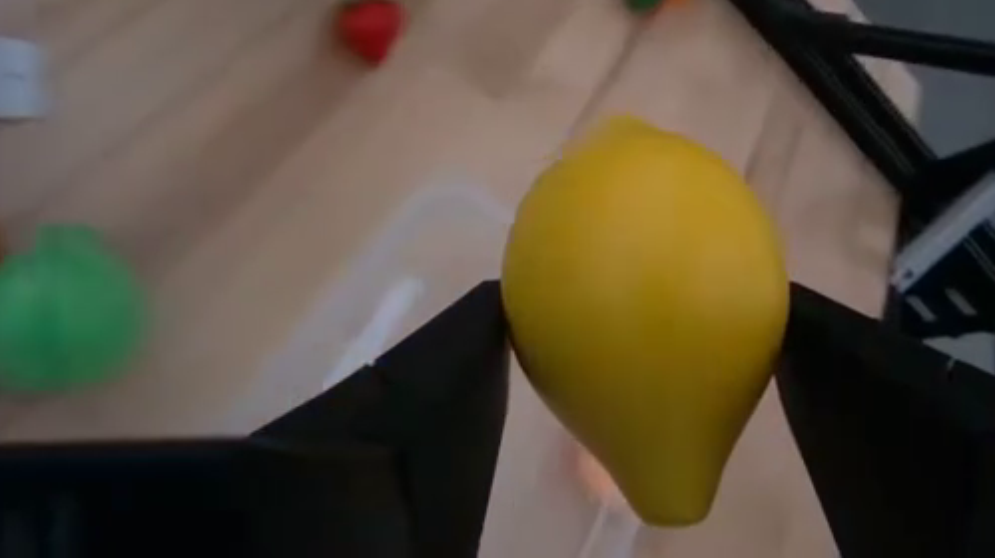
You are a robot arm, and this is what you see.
Question: Printed on a clear overhead transparency and flipped over, which side of the green fruit seen at (50, 309) would the yellow toy lemon show up on, right or left?
Answer: Left

Question: If this image were projected onto a thin screen and watched from behind the screen, would the yellow toy lemon appear to the left or right of the green fruit seen at (50, 309)?
Answer: Left

